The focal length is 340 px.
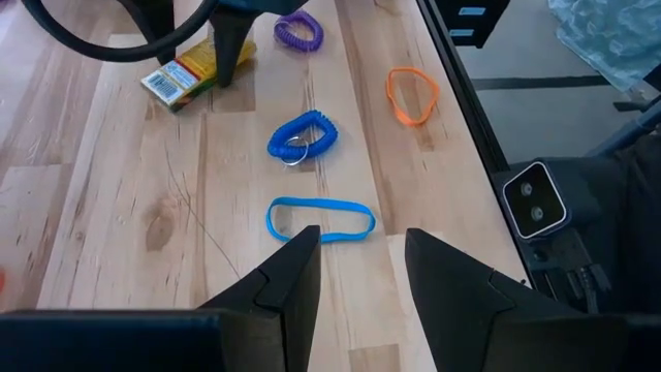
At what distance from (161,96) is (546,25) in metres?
2.295

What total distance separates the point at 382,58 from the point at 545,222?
20.9 cm

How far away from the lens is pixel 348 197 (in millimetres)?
251

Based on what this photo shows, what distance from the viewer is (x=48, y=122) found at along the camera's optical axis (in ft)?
0.853

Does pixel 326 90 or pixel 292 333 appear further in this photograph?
pixel 326 90

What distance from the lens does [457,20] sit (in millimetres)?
576

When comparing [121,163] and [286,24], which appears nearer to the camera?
[121,163]

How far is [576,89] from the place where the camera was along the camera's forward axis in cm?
165.0

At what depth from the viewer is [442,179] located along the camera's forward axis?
0.266 metres

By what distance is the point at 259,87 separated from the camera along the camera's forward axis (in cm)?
29.6

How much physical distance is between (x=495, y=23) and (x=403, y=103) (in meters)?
0.423

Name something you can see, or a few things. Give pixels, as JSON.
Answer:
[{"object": "blue band", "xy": [321, 219]}]

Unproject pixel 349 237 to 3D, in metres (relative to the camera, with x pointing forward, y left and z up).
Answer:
(0.232, -0.012, -0.033)

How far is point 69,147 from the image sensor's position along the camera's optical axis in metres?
0.251

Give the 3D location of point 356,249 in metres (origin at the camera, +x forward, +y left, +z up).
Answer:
(0.232, -0.017, -0.042)

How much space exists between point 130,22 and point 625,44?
7.092ft

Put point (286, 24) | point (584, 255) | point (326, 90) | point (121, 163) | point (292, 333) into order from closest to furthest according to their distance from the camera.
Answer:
1. point (292, 333)
2. point (584, 255)
3. point (121, 163)
4. point (326, 90)
5. point (286, 24)

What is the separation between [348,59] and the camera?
324 millimetres
